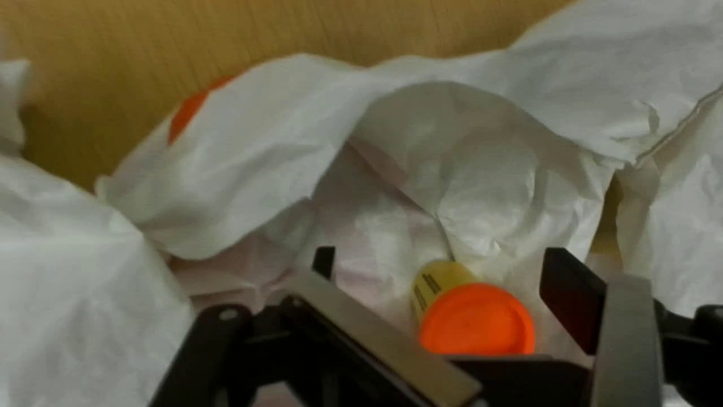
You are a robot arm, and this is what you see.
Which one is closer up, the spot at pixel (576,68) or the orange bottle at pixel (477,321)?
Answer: spot at pixel (576,68)
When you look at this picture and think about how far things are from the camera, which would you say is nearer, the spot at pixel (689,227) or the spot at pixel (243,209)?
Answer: spot at pixel (243,209)
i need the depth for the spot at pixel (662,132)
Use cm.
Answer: 17.6
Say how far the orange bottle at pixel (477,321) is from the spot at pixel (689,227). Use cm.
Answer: 10.5
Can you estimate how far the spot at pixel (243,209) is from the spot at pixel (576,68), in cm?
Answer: 13.3
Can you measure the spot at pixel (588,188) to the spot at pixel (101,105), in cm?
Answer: 22.8
